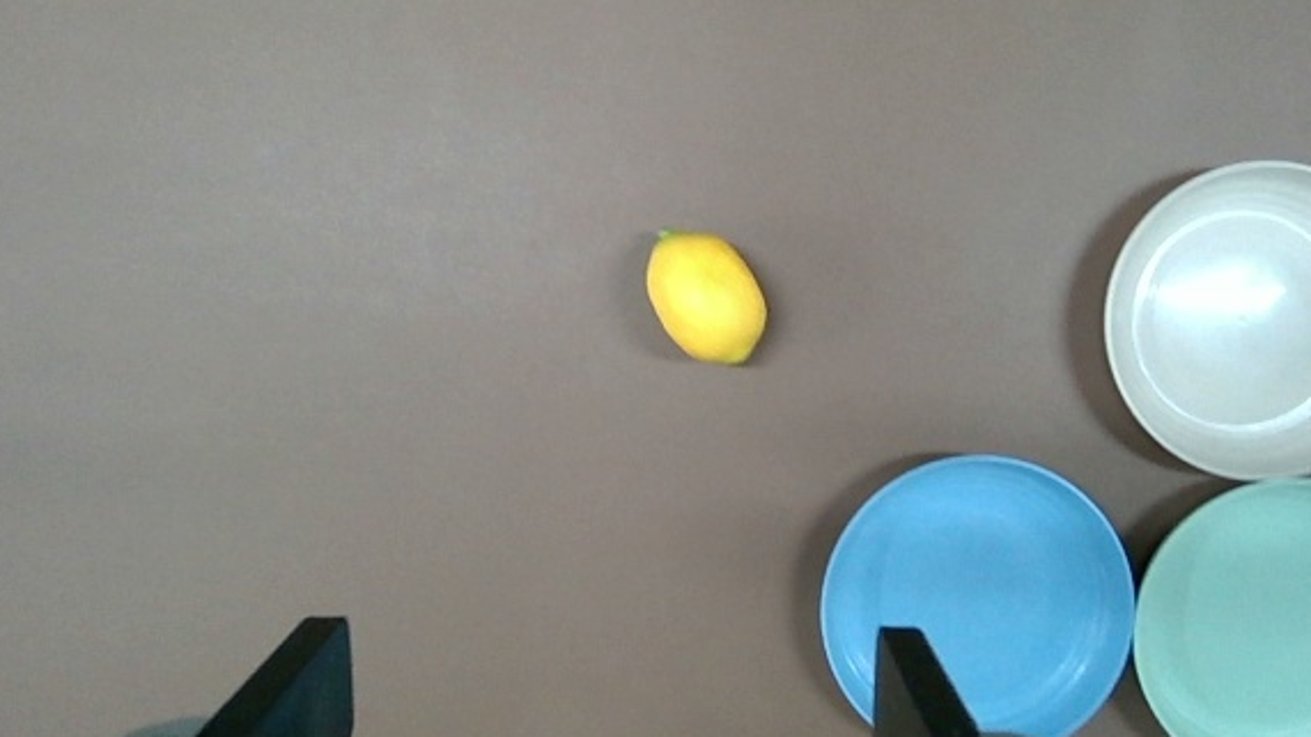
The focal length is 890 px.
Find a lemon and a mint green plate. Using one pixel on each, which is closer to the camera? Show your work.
Lemon: at (706, 295), depth ≈ 51.9 cm
Mint green plate: at (1268, 598), depth ≈ 57.3 cm
Depths: 51.9 < 57.3
Closer: lemon
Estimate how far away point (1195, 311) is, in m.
0.57
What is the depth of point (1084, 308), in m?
0.57
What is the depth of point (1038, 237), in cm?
57.4
